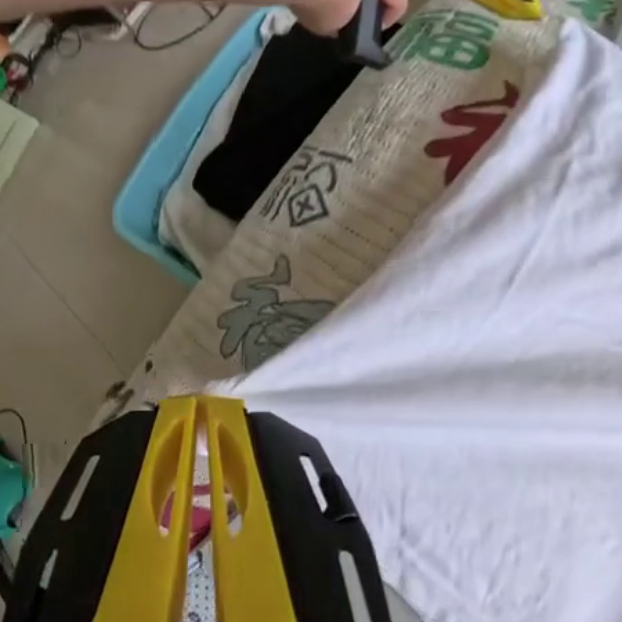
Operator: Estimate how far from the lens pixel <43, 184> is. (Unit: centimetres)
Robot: 115.5 cm.
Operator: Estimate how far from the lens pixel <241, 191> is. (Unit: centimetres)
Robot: 58.9 cm.
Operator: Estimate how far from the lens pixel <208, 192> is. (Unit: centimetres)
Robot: 61.6 cm.
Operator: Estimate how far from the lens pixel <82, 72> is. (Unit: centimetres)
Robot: 126.1 cm.
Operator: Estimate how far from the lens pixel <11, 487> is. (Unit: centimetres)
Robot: 82.4 cm.
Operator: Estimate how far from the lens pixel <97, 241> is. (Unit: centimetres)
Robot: 100.0 cm.
